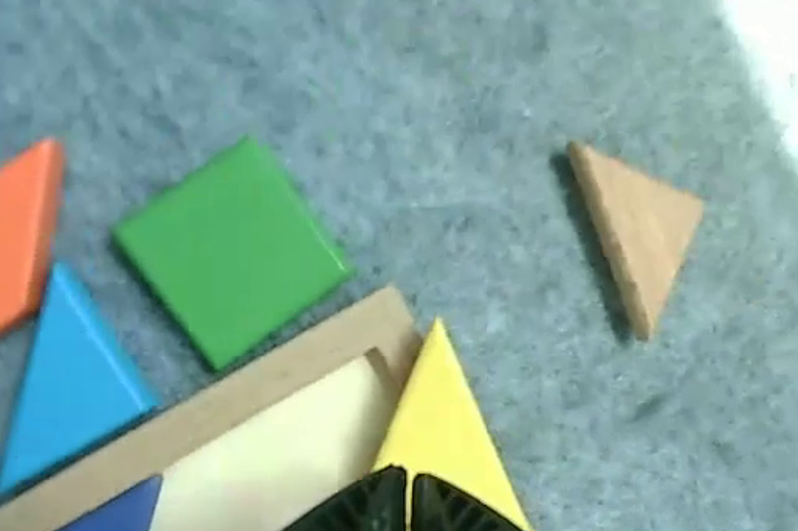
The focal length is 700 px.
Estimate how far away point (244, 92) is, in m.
0.150
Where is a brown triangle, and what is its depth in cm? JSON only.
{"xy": [645, 220], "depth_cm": 15.7}
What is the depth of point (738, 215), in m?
0.171
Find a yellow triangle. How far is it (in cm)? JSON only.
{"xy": [439, 437], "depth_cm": 15.2}
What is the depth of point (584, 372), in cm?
16.7
